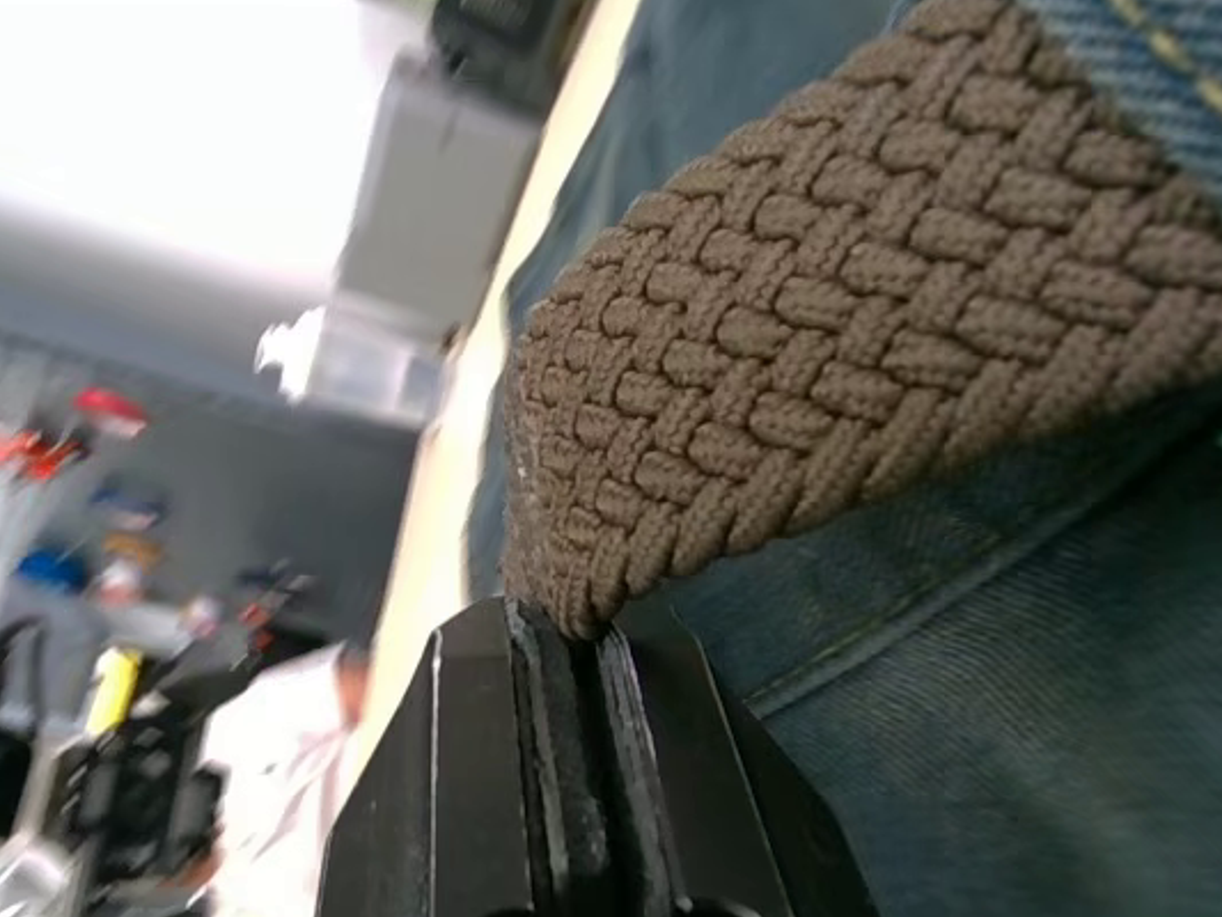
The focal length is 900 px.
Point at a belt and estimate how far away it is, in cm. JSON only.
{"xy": [849, 331], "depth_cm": 6.6}
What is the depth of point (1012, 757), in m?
0.119
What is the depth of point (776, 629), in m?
0.174
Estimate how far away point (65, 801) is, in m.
0.317
